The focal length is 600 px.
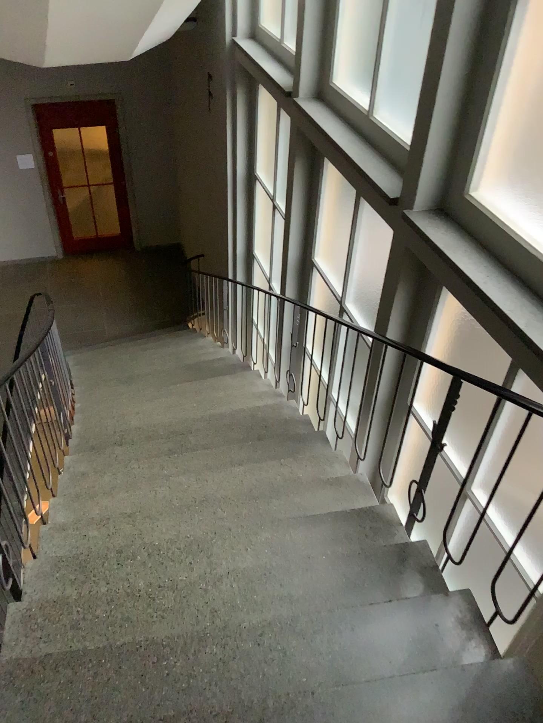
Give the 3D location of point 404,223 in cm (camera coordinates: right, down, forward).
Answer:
(63, -61, 282)

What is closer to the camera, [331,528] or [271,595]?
[271,595]

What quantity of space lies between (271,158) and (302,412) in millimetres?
2056

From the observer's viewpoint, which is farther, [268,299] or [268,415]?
[268,299]

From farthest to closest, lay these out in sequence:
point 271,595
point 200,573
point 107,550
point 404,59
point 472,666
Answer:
1. point 404,59
2. point 107,550
3. point 200,573
4. point 271,595
5. point 472,666

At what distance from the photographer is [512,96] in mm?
2311

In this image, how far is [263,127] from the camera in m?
4.91

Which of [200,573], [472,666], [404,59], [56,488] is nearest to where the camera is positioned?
[472,666]

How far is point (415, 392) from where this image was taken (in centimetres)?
324

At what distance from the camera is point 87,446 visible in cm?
391

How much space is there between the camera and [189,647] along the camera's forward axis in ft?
6.30

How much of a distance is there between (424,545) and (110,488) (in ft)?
5.52

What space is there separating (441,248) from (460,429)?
2.91 feet

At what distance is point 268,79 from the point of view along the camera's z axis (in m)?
4.56

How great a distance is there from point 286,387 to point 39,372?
208cm

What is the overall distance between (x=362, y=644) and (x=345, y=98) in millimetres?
3049

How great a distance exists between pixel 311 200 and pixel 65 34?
7.50 ft

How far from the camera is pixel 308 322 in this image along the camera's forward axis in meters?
4.24

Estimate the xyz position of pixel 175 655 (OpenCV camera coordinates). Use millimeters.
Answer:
(-298, 947, 1888)

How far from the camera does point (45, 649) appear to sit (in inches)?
76.9

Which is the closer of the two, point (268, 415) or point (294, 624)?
point (294, 624)

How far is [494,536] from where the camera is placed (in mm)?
2268

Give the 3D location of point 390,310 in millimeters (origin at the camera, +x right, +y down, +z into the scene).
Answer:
(623, -224, 3127)
